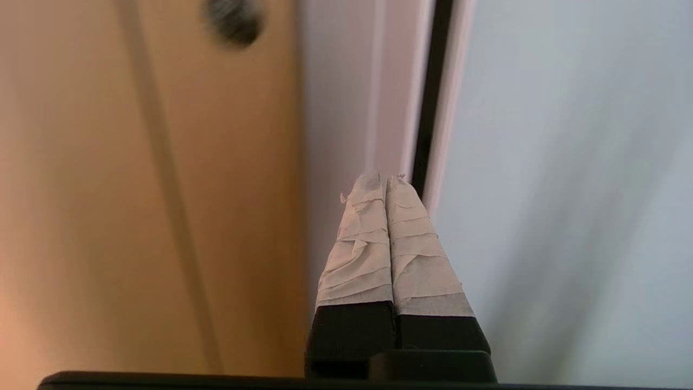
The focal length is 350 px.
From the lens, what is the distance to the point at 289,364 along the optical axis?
1.595ft

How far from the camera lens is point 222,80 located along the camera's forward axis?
314 mm

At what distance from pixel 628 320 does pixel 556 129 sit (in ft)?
1.331

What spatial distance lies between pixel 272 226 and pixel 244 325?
16.4 centimetres

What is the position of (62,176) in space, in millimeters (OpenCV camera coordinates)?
(-312, -29, 381)

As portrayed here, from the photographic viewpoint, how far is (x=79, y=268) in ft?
1.470

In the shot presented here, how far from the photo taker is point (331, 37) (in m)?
0.412

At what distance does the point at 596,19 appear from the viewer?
41.5 centimetres

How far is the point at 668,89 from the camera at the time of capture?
0.439m

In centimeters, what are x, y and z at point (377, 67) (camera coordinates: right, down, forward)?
(3.4, -16.4, 42.7)

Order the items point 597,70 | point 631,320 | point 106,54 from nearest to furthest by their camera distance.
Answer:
1. point 106,54
2. point 597,70
3. point 631,320

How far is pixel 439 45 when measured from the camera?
41.3 cm

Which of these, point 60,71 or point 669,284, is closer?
point 60,71

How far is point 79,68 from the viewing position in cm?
32.3

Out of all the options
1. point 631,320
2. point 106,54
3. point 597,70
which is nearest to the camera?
point 106,54

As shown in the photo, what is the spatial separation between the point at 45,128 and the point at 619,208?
740 millimetres

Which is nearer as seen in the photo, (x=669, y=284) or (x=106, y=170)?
(x=106, y=170)

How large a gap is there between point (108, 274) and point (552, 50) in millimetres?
626

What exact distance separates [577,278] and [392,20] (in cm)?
52.3

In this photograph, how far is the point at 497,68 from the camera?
45.9 centimetres

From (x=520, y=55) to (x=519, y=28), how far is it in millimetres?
32

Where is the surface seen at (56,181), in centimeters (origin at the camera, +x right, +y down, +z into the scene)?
(-32.2, -2.4, 38.5)

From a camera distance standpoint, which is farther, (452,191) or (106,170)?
(452,191)
